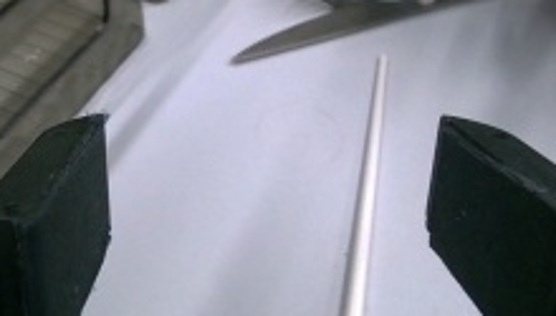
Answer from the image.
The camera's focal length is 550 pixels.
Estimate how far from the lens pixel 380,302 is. Approximately 20.4 centimetres
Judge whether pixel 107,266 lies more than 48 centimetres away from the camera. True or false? False
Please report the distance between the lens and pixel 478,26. Approximately 30.7 centimetres
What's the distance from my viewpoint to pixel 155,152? Approximately 23.4 centimetres
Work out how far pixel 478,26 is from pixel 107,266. Approximately 23.1 centimetres
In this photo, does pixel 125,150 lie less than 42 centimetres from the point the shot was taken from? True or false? True
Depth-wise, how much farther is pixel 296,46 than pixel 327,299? Approximately 7.9 centimetres
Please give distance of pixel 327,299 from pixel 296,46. Approximately 13.4 centimetres
